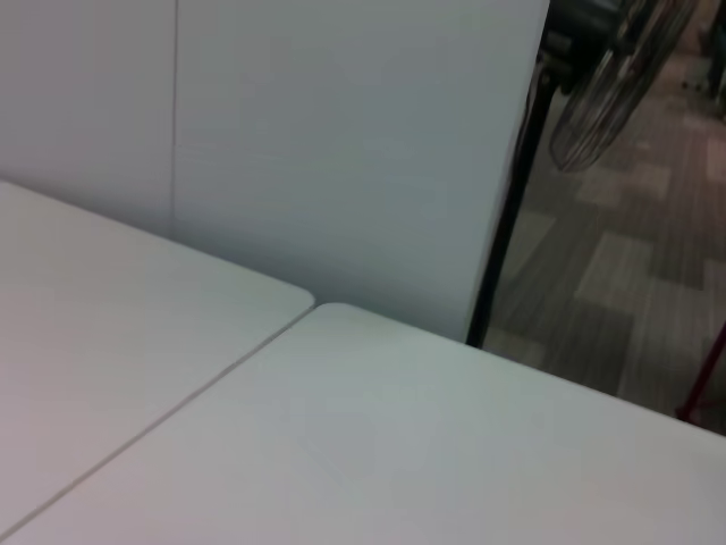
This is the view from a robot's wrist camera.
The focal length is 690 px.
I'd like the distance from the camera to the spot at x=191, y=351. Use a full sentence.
The depth of the spot at x=191, y=351 is 59.7 cm.
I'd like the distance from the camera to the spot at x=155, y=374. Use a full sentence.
The depth of the spot at x=155, y=374 is 56.3 cm.
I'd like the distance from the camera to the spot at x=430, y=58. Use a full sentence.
The depth of the spot at x=430, y=58 is 64.9 cm.
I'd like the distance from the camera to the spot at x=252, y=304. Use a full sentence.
The depth of the spot at x=252, y=304 is 68.2 cm.
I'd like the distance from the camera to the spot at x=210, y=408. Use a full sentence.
The depth of the spot at x=210, y=408 is 53.3 cm.
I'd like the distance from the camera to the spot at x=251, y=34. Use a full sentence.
The depth of the spot at x=251, y=34 is 70.9 cm.
